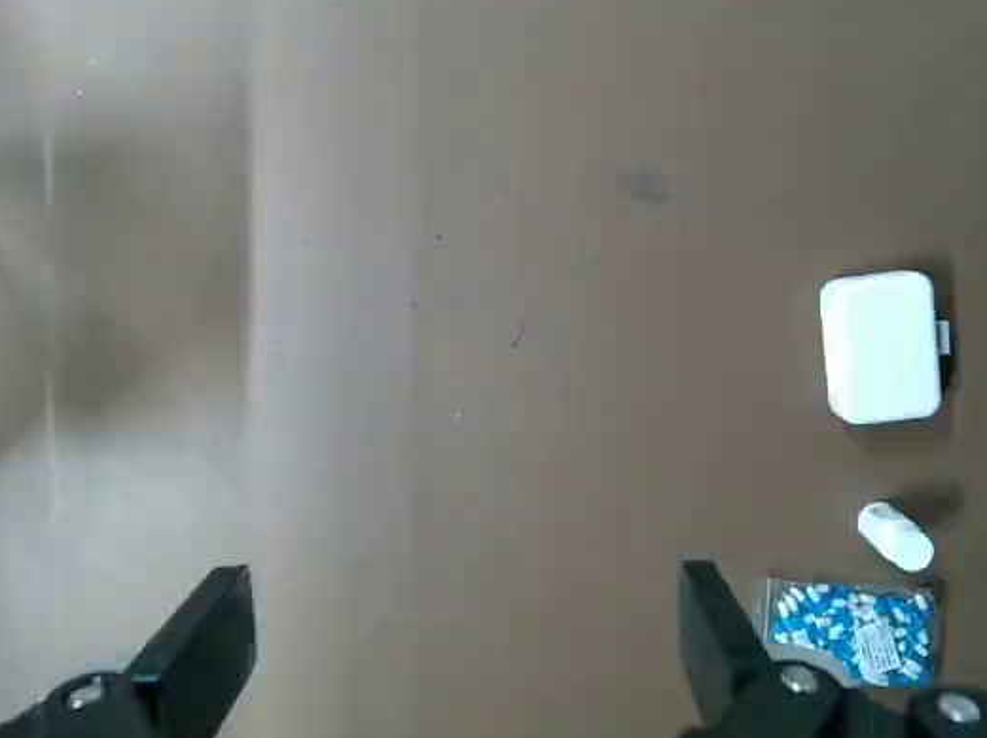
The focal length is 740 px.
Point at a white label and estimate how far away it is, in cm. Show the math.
Pixel: (874, 640)
Endpoints: (872, 623), (884, 683)
Span in the image = √((884 − 872)² + (683 − 623)²) = 61 px
Actual span ≈ 4.9 cm
Distance = focal length × actual span ÷ span in the image = 740 × 4.9 ÷ 61 = 59.4 cm
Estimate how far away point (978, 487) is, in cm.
57.0
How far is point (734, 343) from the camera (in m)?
0.56
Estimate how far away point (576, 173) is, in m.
0.56
